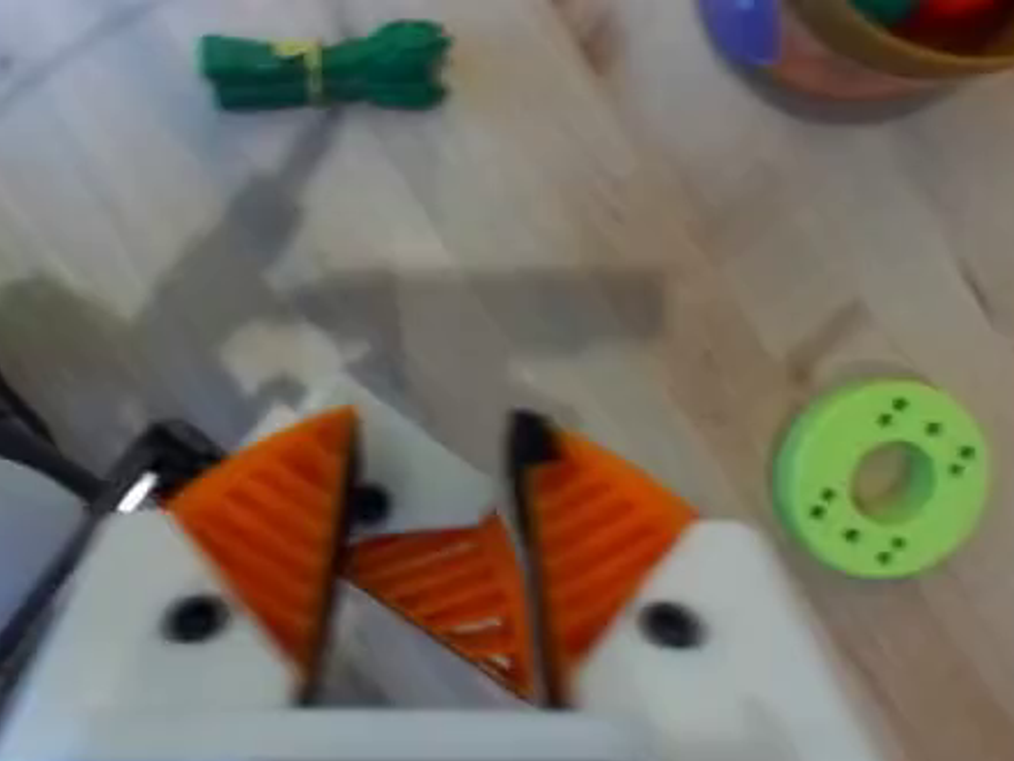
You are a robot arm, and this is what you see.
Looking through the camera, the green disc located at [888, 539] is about 37 cm away.
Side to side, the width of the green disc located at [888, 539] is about 9 cm.
